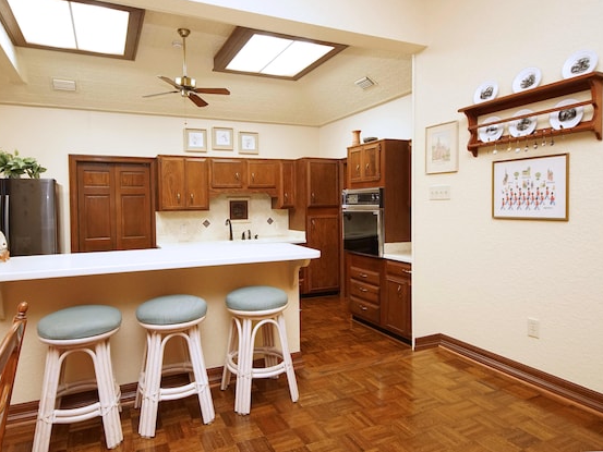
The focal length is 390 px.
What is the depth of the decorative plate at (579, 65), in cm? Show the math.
Opposite edges: (561, 69), (598, 58)
Real size ≈ 21.5 cm
Apparent size = √((598 - 561)² + (69 - 58)²) = 39 px
Distance from the camera = focal length × real size / apparent size = 390 × 21.5 / 39 = 215.0 cm
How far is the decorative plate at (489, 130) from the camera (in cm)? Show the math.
Opposite edges: (490, 116), (490, 142)
Real size ≈ 17.5 cm
Apparent size = 142 - 116 = 26 px
Distance from the camera = focal length × real size / apparent size = 390 × 17.5 / 26 = 262.5 cm
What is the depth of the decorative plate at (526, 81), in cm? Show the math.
Opposite edges: (511, 83), (542, 76)
Real size ≈ 19.5 cm
Apparent size = √((542 - 511)² + (83 - 76)²) = 32 px
Distance from the camera = focal length × real size / apparent size = 390 × 19.5 / 32 = 237.7 cm
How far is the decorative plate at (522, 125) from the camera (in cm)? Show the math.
Opposite edges: (508, 124), (536, 124)
Real size ≈ 18.0 cm
Apparent size = 536 - 508 = 28 px
Distance from the camera = focal length × real size / apparent size = 390 × 18.0 / 28 = 250.7 cm
